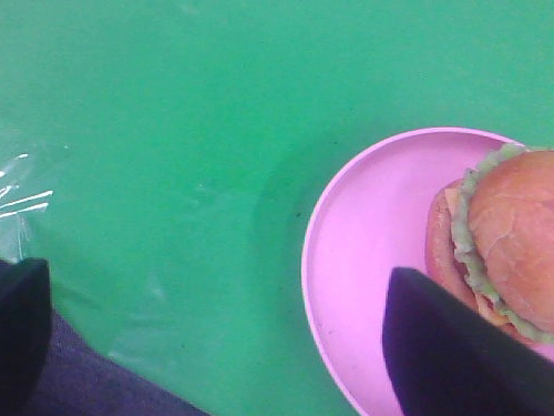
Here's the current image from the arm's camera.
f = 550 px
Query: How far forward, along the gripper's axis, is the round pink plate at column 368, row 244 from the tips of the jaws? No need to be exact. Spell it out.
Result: twenty-two centimetres
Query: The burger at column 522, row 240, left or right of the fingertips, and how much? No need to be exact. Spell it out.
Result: right fifteen centimetres
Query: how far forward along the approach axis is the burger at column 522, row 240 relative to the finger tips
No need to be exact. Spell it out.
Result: fourteen centimetres
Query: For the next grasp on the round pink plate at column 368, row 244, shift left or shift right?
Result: right
